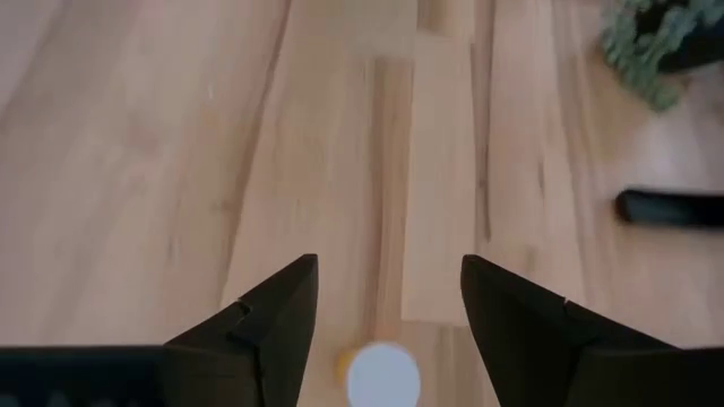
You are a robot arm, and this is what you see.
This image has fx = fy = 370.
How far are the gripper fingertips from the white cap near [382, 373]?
4.3 centimeters.
